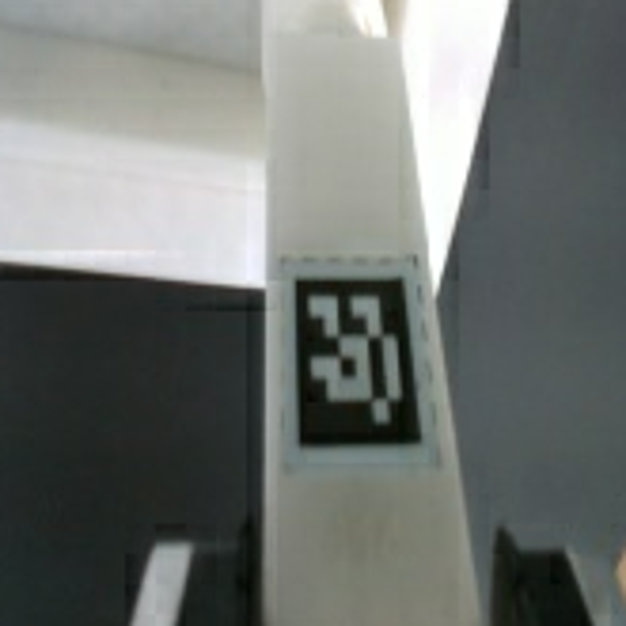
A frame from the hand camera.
Guess how far the surface at (180,195) is from the lens.

6.7 inches

Guess how far the surface at (127,404) is from the lens.

9.5 inches

Camera-to-surface at (468,377) range?

10.0 inches

What's the z-distance of the surface at (578,263) from the camera?

9.2 inches

